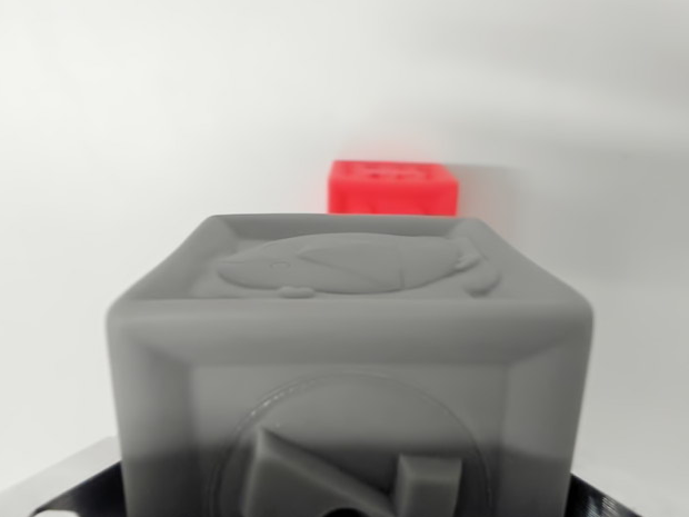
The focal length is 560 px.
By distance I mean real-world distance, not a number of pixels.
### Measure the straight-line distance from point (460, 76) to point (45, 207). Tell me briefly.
It comes to 215 millimetres.

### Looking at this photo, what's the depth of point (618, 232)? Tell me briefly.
Somewhere near 283 millimetres.

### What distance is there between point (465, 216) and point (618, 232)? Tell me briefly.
Best guess: 78 millimetres.

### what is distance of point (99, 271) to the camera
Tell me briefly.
The camera is 296 millimetres from point (99, 271).

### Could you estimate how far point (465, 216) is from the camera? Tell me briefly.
About 283 millimetres.

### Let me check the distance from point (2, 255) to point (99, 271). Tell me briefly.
Looks like 50 millimetres.

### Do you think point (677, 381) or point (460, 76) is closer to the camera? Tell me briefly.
Point (460, 76) sits closer.

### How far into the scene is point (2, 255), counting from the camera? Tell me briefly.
Point (2, 255) sits about 294 millimetres away.

